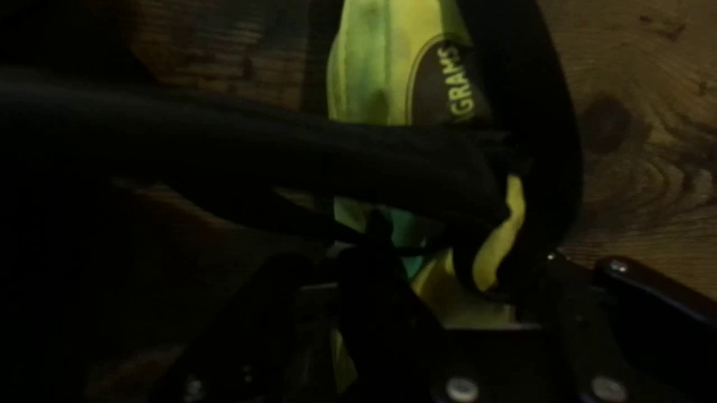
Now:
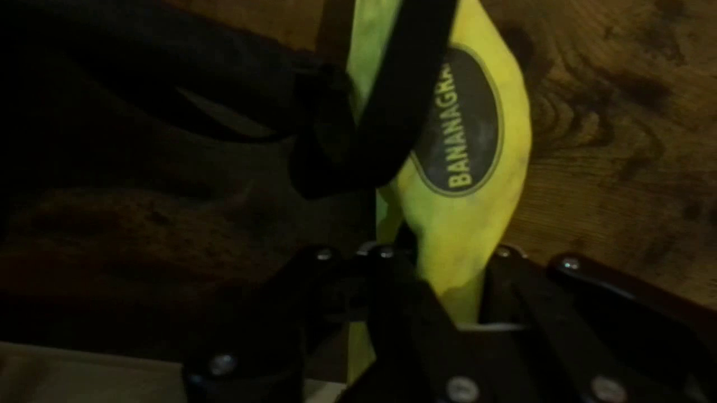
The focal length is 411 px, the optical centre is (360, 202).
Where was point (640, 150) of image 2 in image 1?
out of view
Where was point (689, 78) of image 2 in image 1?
out of view
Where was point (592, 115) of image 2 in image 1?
[703, 173]
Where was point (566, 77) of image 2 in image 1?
[667, 139]
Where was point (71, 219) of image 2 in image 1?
[153, 378]
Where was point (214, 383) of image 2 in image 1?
on the gripper
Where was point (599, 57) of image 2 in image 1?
[699, 113]
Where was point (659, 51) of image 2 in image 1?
out of view
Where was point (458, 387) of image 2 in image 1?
on the gripper
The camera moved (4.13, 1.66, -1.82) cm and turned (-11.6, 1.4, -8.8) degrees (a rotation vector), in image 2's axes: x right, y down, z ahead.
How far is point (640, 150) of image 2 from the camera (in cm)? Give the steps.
Same point in image 1: out of view, so can't triangulate
Depth by eye: about 22.5 cm
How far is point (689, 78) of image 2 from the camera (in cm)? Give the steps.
Same point in image 1: out of view, so can't triangulate
Depth by eye: about 21.1 cm
